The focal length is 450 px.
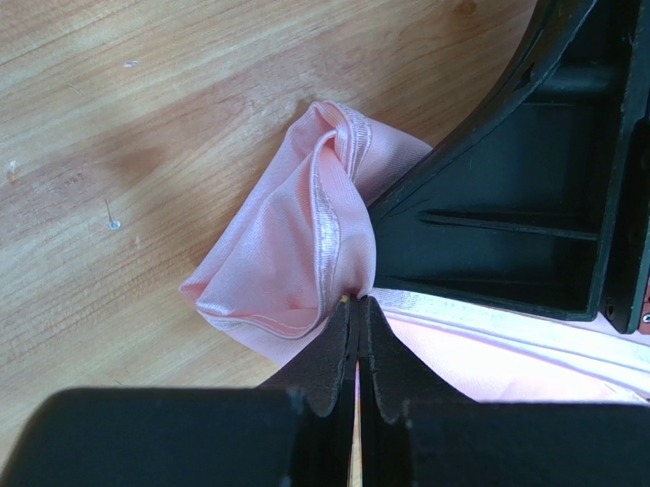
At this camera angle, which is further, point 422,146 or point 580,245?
point 422,146

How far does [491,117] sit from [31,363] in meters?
0.15

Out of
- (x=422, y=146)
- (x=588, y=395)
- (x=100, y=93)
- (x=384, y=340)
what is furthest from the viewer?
(x=588, y=395)

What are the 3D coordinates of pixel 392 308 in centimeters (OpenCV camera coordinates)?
(2.3, 2.2, 15.1)

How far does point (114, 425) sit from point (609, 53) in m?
0.12

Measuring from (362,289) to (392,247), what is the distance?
0.052ft

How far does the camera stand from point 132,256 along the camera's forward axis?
0.14 metres

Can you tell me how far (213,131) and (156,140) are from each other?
0.02 meters

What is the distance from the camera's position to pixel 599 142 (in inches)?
4.37

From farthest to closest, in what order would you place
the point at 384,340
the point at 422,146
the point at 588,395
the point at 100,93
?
the point at 588,395, the point at 422,146, the point at 100,93, the point at 384,340

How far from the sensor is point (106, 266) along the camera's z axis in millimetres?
138

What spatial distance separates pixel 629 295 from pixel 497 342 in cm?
6.2

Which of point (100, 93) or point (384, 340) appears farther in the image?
point (100, 93)

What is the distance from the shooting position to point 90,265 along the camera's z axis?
0.14 meters

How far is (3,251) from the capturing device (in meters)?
0.13

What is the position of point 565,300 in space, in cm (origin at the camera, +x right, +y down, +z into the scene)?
(6.8, 1.6, 12.2)

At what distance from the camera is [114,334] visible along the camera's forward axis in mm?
145

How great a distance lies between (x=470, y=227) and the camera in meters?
0.13

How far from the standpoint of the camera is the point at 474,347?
168mm

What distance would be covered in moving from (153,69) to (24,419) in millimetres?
112

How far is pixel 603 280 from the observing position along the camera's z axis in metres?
0.11

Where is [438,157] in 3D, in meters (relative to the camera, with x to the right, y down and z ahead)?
(0.031, -0.024, 0.123)
